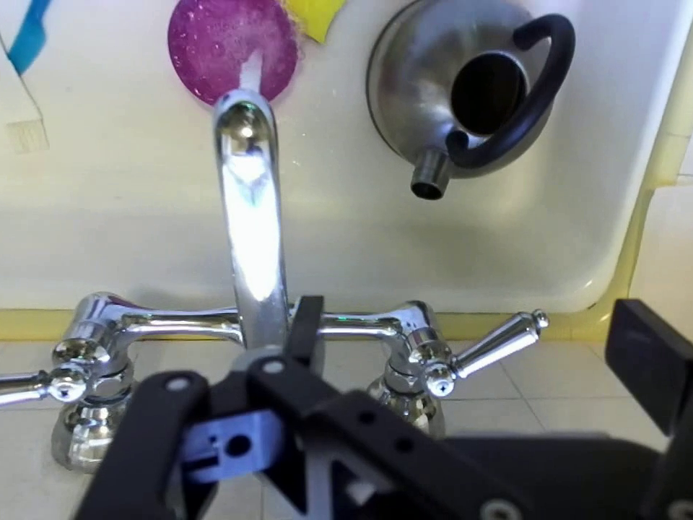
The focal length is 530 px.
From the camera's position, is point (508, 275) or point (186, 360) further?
point (508, 275)

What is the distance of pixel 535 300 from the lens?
22.30 inches

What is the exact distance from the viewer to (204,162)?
0.599 metres

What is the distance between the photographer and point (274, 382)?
0.363ft

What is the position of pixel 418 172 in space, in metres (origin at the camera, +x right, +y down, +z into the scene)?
(0.070, -0.085, 0.515)

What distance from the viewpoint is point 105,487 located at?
0.271 feet

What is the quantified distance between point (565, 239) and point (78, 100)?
0.548m

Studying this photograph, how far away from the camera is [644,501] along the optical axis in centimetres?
7.1

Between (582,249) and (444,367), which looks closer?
(444,367)

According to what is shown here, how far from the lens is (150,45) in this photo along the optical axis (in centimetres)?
54.7

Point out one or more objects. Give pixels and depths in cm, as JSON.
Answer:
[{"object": "bowl", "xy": [217, 54], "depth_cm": 53.9}]

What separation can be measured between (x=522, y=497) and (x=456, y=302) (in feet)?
1.615

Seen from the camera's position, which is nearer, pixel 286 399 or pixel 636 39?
pixel 286 399

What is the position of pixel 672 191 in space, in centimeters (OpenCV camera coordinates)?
(31.0, -6.6, 49.3)

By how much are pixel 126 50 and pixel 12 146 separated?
16.0cm

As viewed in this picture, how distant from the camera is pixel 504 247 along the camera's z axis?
64.1 cm

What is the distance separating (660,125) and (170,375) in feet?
1.712

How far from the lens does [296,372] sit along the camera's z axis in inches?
4.50
